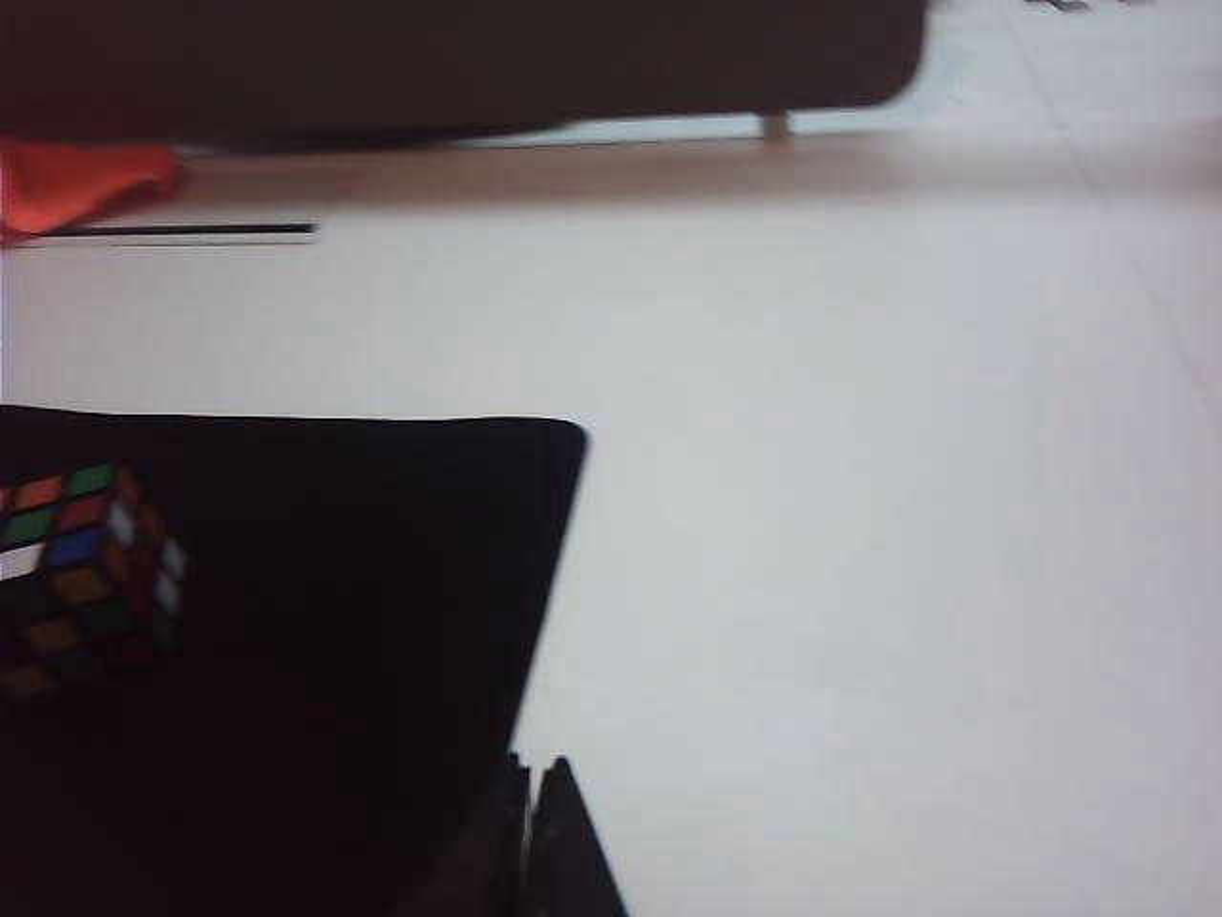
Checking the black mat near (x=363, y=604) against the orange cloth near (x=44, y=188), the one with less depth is the black mat.
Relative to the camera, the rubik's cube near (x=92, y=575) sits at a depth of 29.9 centimeters.
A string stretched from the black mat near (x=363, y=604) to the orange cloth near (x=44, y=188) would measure 54.9 centimeters.
